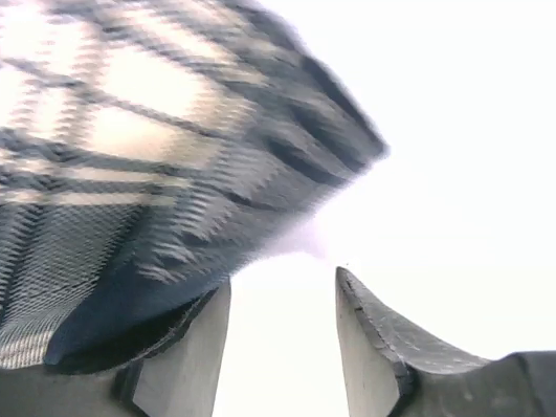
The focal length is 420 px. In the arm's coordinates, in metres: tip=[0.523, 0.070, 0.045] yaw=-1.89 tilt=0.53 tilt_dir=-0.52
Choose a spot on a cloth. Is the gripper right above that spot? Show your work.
Cloth: pixel (92, 198)
Where the gripper would land: (279, 266)
Error right in the image ≈ -0.050 m
Error up in the image ≈ 0.039 m
Image right, in the arm's axes = (cos(yaw), sin(yaw)) = (cos(-1.89), sin(-1.89)) = (-0.314, -0.949)
Image up, in the arm's axes = (-sin(yaw), cos(yaw)) = (0.949, -0.314)
Move = error right × image right + error up × image up = -0.050 × (-0.314, -0.949) + 0.039 × (0.949, -0.314) = (0.053, 0.035) m
Target = tip + move = (0.523, 0.070) + (0.053, 0.035) = (0.576, 0.105) m
Distance to move = √(0.053² + 0.035²) = 0.064 m
Lined up (within 0.02 m)? 0.064 ≥ 0.02, so no
